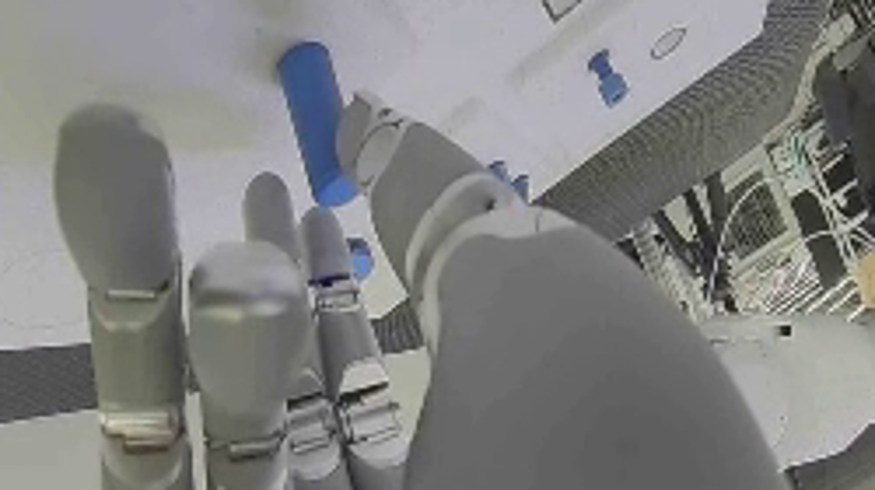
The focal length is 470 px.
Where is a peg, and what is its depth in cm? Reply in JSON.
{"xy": [313, 124], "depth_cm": 12.7}
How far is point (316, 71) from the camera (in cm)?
13.1
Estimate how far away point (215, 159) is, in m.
0.162
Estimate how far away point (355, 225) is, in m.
0.259
